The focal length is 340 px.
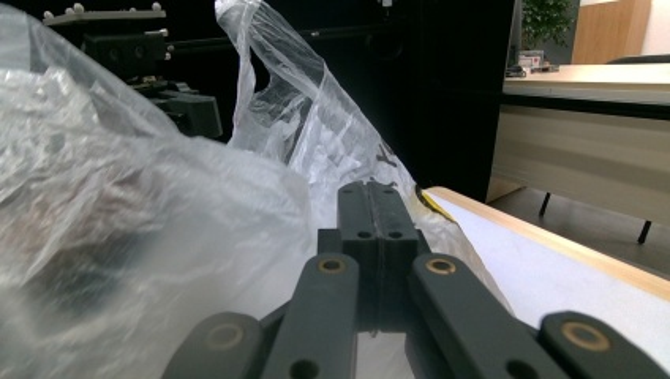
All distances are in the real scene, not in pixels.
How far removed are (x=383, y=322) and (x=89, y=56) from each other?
0.898 ft

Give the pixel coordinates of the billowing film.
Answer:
(143,220)

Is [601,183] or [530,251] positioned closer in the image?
[530,251]

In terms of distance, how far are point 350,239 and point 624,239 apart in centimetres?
209.7

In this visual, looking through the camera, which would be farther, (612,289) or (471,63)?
(471,63)

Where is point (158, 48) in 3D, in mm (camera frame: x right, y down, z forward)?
(-130, -104, 252)

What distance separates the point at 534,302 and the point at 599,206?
1.374 metres

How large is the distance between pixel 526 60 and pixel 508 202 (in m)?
0.827

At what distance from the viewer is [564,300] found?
15.65 inches

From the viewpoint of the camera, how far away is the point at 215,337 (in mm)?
55

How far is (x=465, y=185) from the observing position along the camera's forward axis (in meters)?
1.517

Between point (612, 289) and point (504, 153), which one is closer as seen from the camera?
point (612, 289)

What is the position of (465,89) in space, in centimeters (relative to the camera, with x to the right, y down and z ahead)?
(51.9, -39.6, 135.8)

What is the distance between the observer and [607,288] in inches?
16.00

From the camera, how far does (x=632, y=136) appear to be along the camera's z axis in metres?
1.289

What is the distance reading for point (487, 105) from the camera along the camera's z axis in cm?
132.1

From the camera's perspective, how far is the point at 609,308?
1.242 ft

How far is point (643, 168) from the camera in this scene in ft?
4.219
